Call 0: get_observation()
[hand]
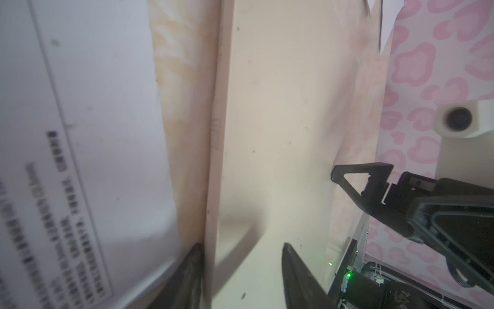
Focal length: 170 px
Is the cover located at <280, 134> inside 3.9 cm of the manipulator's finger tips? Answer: no
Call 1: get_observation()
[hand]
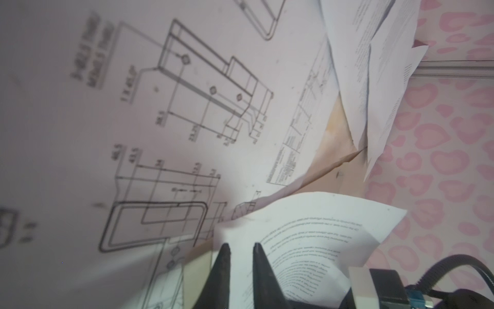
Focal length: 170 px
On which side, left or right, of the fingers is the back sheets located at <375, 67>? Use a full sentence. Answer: In the photo, the back sheets located at <375, 67> is found to the right of the gripper.
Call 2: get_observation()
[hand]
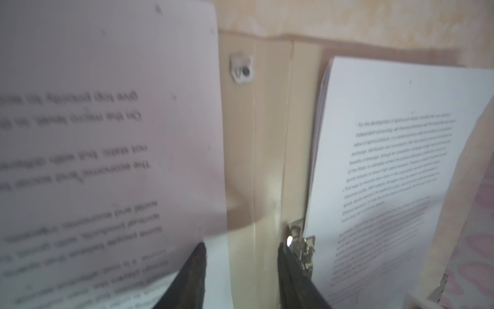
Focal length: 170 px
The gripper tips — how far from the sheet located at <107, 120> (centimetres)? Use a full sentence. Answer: Distance from the claw tips to the sheet located at <107, 120> is estimated at 8.5 cm.
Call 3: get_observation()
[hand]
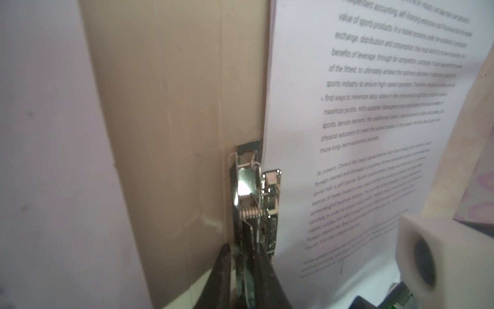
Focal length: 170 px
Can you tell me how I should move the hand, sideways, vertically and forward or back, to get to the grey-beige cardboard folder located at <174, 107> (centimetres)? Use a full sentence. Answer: For the tool tip to get to the grey-beige cardboard folder located at <174, 107>, move it 2.3 cm left, 7.4 cm up and 0.1 cm forward.
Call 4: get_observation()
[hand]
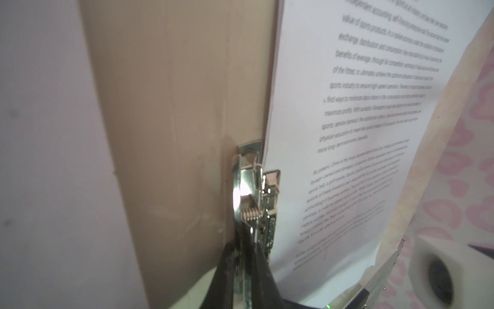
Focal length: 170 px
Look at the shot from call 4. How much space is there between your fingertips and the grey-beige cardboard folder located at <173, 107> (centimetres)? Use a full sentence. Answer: The distance separating the grey-beige cardboard folder located at <173, 107> from the fingertips is 7.9 cm.
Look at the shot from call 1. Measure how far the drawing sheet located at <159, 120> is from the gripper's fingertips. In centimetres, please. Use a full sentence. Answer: Measured from the fingertips, the drawing sheet located at <159, 120> is 7.6 cm away.
